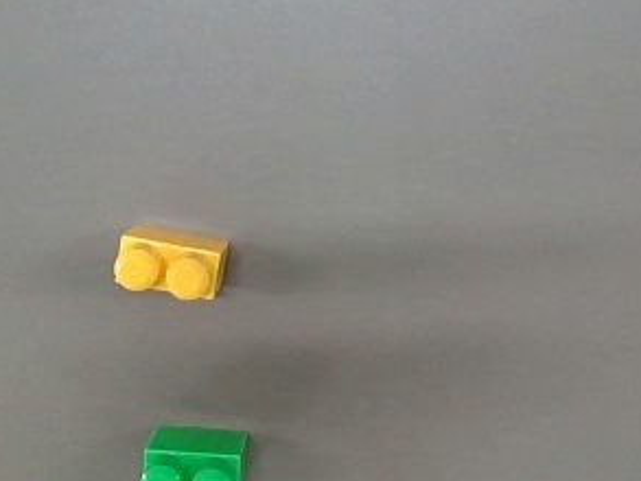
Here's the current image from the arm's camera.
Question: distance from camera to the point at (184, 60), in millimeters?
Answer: about 542 mm

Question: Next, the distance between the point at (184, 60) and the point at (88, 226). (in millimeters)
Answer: about 128 mm

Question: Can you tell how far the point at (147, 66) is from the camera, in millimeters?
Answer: about 544 mm

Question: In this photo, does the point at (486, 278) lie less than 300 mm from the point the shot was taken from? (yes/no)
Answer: no

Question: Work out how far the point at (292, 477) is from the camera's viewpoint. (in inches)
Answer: about 23.7 in

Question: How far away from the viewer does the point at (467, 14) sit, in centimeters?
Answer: about 53.0 cm

